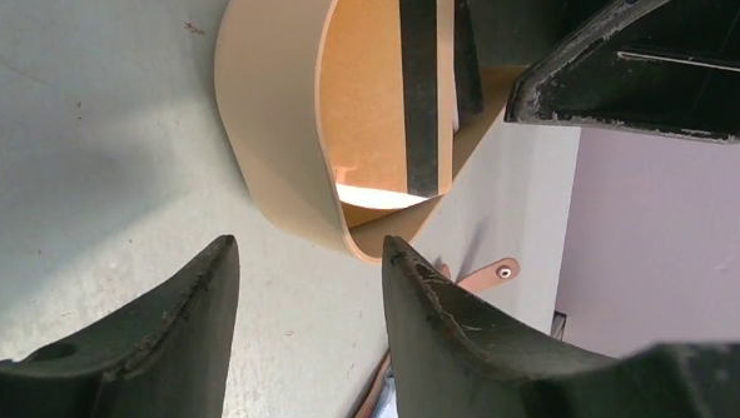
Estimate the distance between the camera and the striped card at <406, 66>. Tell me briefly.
16.6 cm.

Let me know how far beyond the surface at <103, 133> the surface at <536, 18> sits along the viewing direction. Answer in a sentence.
The surface at <536, 18> is 9.7 cm farther back.

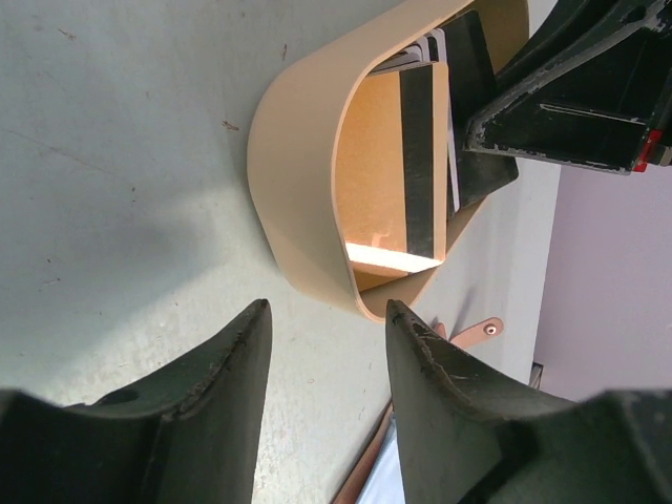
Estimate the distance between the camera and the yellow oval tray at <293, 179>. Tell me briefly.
13.9 cm.

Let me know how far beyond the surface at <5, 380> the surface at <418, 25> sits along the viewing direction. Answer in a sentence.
The surface at <418, 25> is 4.8 cm farther back.

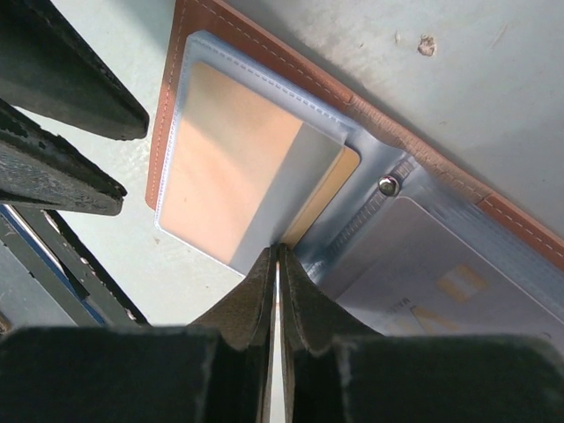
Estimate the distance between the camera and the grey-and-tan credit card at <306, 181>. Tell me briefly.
12.0 cm.

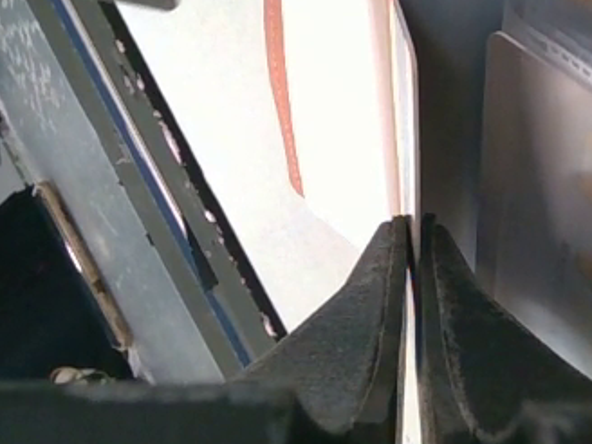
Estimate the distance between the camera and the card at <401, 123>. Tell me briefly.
13.9 cm.

